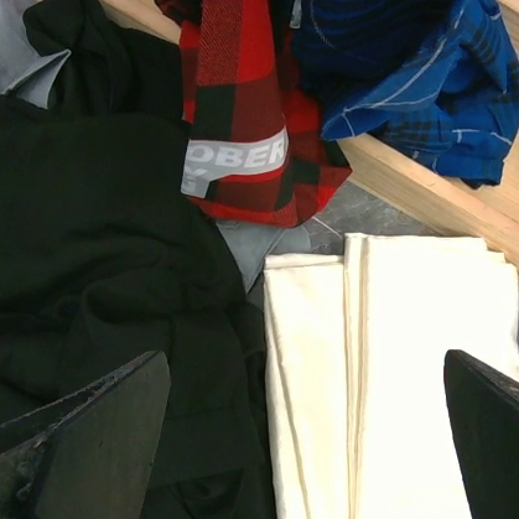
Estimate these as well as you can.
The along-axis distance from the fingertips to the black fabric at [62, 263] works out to 14 centimeters.
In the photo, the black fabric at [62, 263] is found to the left of the gripper.
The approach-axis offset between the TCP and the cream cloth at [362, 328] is 15 centimeters.
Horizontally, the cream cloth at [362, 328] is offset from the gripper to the right.
